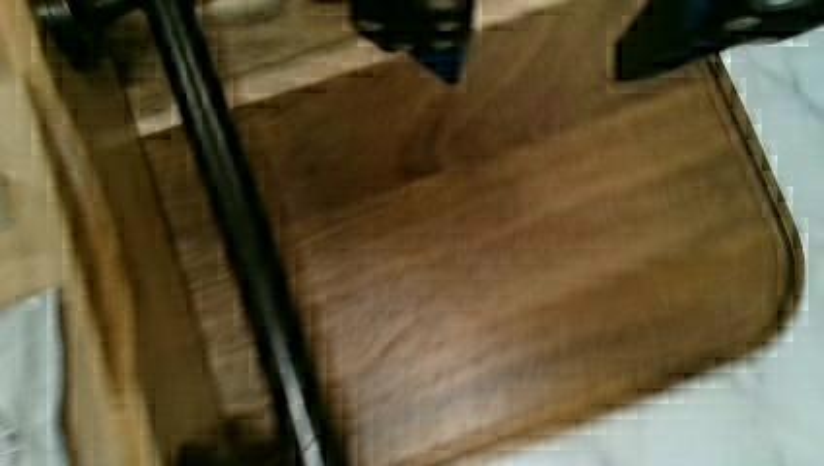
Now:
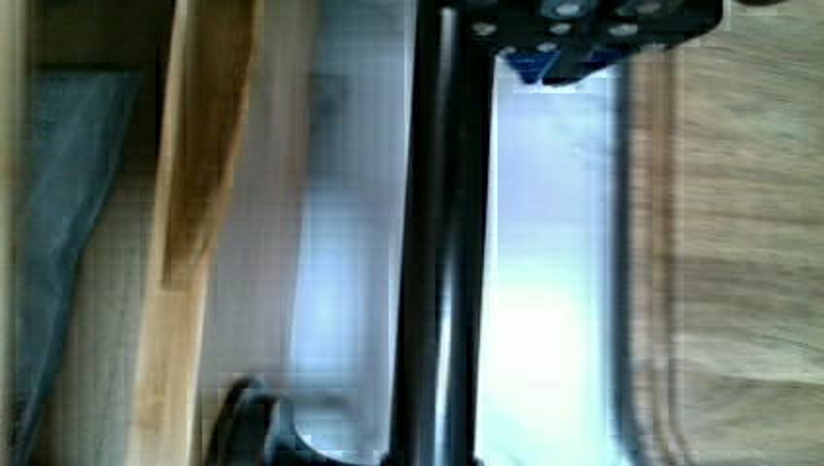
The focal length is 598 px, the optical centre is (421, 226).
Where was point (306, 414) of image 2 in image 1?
out of view
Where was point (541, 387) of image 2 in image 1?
out of view
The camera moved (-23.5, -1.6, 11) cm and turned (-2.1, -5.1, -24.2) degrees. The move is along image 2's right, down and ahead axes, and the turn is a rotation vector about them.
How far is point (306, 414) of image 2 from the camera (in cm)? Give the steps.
Match in image 1: out of view, so can't triangulate
Depth ≈ 22.2 cm
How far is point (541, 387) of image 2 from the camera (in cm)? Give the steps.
Match in image 1: out of view, so can't triangulate
Depth ≈ 22.6 cm
